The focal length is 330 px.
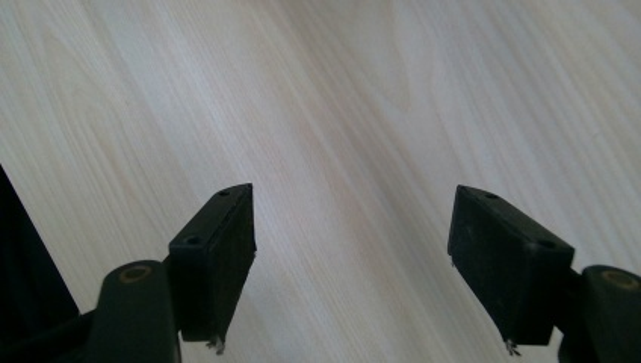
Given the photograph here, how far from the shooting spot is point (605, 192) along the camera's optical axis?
6.78 inches

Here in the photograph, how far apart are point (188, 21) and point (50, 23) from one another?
8.7 centimetres

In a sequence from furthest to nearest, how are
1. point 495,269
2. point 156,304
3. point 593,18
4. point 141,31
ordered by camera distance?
point 141,31
point 593,18
point 495,269
point 156,304

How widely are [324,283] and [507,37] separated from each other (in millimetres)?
167

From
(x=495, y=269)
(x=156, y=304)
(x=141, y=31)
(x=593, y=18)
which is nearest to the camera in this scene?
(x=156, y=304)

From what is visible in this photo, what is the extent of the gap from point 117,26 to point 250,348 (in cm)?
20.8

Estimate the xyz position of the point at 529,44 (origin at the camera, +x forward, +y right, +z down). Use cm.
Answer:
(17.1, 11.0, -7.2)

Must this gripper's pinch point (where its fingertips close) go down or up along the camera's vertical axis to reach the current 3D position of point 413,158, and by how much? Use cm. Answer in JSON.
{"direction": "up", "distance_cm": 1.9}

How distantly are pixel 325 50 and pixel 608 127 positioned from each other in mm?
154

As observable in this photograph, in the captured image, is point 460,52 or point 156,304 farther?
point 460,52

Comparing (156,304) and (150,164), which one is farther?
(150,164)

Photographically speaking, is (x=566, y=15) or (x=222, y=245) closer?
(x=222, y=245)

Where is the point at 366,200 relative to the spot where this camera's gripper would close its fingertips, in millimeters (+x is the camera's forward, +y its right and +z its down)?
(72, 17, 4)

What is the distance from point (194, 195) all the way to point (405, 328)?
0.476 feet

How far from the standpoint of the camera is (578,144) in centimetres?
17.2

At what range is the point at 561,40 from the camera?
16.9cm

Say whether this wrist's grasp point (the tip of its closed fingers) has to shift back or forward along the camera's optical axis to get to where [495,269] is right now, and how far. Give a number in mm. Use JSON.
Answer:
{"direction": "back", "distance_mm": 35}

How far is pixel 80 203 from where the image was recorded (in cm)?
20.3

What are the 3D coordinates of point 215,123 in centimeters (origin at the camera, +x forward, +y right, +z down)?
(19.1, -6.1, -3.4)

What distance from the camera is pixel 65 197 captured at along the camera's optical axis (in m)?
0.203

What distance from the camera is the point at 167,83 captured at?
192mm

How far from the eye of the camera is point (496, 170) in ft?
0.580

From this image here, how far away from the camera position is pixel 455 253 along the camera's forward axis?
9.7 centimetres

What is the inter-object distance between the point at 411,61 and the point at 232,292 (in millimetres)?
151

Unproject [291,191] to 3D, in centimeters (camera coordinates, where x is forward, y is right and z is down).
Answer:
(18.9, -1.7, 0.6)

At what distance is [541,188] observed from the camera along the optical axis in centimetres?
17.5

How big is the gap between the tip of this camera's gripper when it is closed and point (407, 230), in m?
0.084
